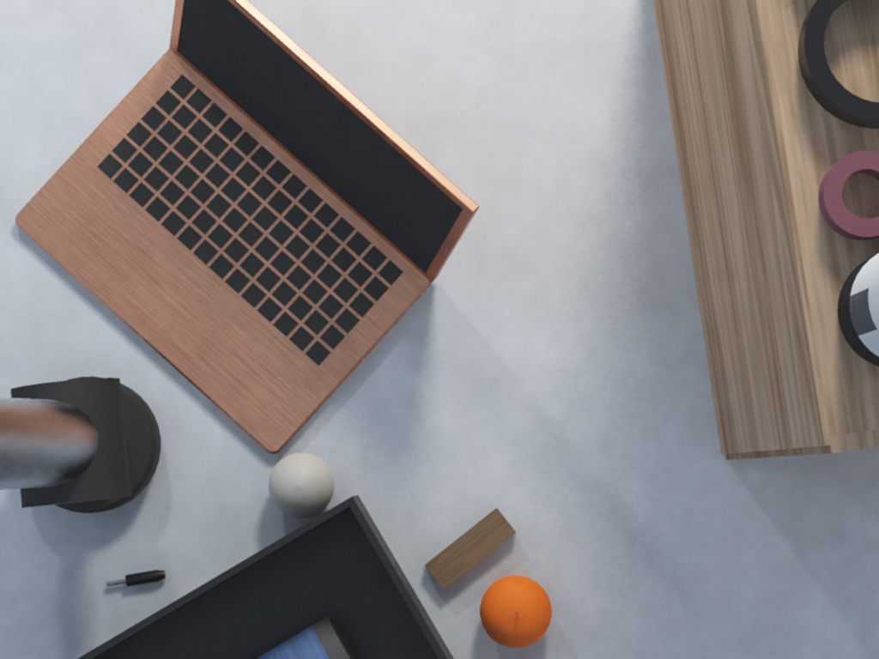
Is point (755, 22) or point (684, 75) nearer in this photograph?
point (755, 22)

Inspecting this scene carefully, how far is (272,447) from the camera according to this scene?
1796mm

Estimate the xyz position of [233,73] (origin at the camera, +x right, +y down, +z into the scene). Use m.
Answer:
(-0.176, -0.219, 1.758)

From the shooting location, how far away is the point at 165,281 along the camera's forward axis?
5.926 feet

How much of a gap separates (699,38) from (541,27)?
0.262 metres

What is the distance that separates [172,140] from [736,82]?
569 millimetres

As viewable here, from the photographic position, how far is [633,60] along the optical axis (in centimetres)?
183.2

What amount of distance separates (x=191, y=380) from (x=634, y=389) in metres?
0.389

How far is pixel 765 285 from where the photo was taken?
1.458 m

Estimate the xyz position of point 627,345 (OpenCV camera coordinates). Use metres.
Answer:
(0.165, 0.014, 1.814)

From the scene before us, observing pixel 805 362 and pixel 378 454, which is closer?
pixel 805 362

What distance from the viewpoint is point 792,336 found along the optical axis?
137.8cm

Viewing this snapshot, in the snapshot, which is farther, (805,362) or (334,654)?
(334,654)

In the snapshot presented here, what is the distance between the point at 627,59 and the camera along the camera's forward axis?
6.010 feet

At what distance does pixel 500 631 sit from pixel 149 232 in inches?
18.23

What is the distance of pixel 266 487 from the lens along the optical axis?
1805mm

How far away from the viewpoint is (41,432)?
1.539 m
